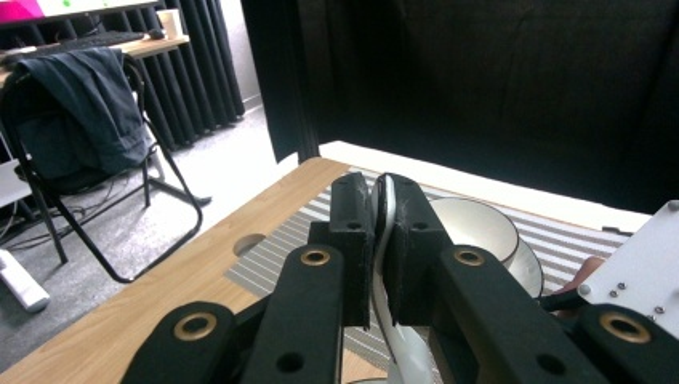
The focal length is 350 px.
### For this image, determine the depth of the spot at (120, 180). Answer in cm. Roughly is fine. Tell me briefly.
Around 195 centimeters.

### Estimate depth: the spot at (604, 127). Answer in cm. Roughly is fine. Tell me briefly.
Around 106 centimeters.

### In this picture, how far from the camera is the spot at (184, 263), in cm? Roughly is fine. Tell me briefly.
Maybe 46 centimeters.

